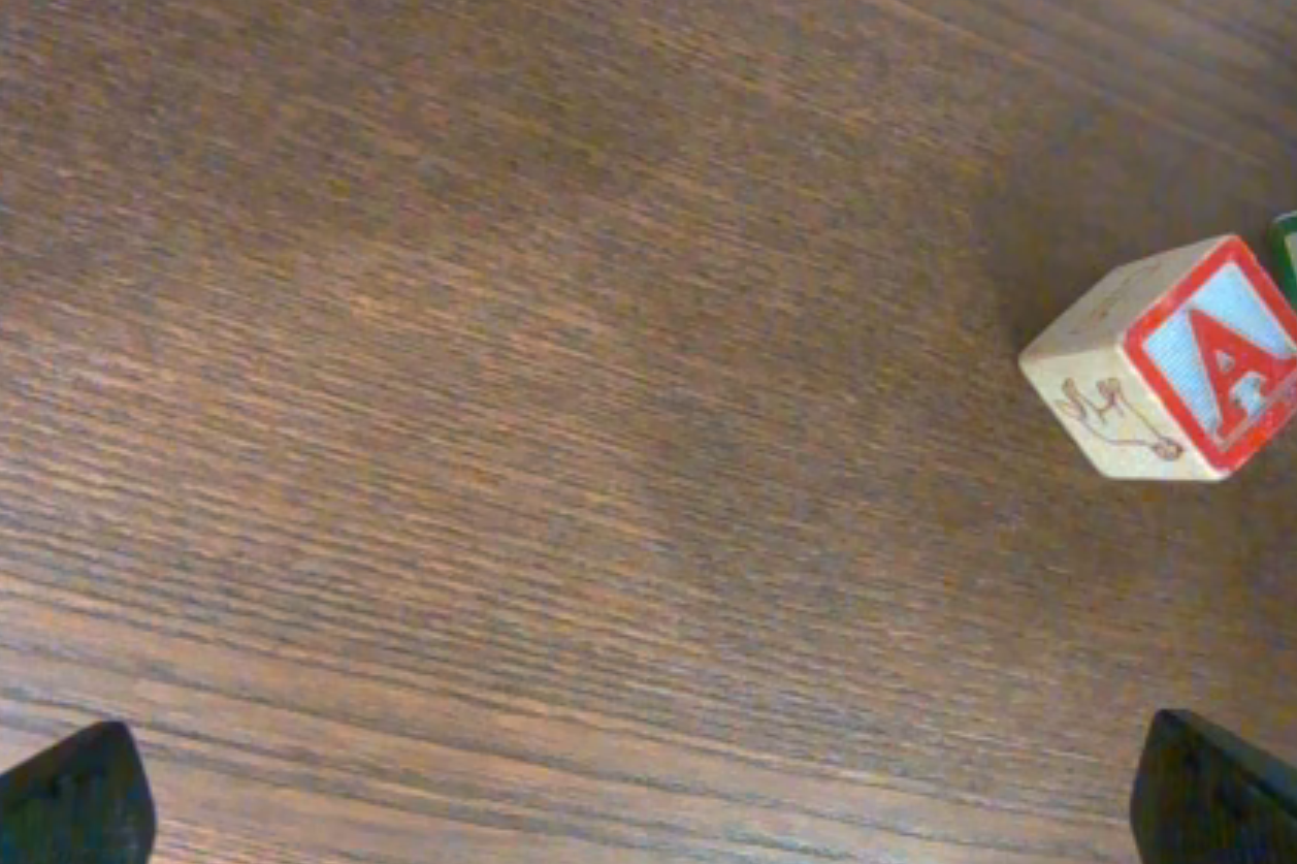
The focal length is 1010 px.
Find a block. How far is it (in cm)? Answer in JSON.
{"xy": [1174, 370], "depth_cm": 16.1}
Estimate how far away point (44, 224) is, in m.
0.16
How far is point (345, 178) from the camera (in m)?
0.17
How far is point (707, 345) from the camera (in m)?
0.18
